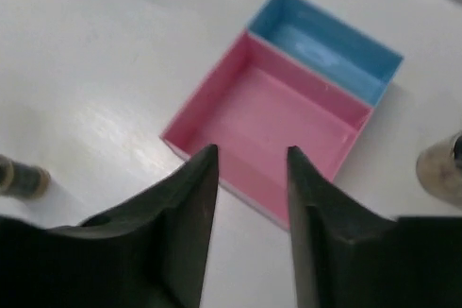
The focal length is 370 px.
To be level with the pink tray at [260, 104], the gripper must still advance 21.5 centimetres.
